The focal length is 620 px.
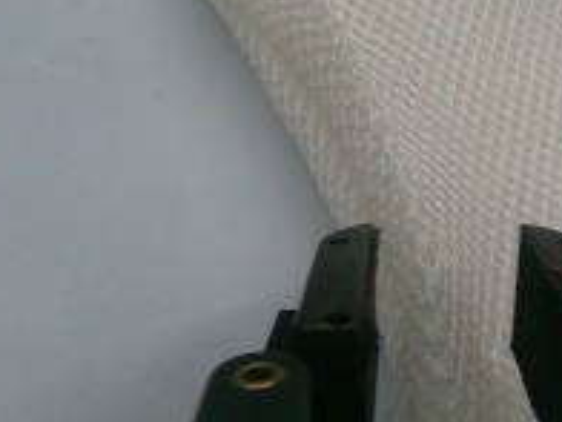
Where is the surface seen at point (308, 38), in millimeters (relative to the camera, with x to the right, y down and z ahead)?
(7, -42, 157)

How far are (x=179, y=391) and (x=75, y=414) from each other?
2.1 centimetres

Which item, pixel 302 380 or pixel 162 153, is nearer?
pixel 302 380

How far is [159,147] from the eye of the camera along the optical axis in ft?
0.57

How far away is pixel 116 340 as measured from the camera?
14.4 centimetres

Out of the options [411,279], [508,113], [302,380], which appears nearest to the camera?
[302,380]

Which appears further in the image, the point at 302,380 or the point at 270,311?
the point at 270,311

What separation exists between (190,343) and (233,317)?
11 millimetres

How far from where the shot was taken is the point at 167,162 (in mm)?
171

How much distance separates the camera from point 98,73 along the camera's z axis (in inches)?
7.53

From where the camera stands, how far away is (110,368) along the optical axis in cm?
14.0

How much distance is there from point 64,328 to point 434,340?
0.09m

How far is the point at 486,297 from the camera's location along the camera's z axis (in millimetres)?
124

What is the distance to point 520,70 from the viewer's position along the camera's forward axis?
0.17 metres

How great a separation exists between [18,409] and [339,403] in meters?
0.09

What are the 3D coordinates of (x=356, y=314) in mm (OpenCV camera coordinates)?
(9, 13, 76)

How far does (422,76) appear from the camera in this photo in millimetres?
166

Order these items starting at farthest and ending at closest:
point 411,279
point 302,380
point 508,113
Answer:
point 508,113 > point 411,279 > point 302,380

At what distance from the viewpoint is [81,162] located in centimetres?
17.3

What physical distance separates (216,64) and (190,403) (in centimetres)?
10.1

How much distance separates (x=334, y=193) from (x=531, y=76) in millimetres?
73

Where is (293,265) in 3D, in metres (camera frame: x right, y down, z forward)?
(0.004, 0.013, 0.151)

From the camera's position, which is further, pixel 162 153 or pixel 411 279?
pixel 162 153
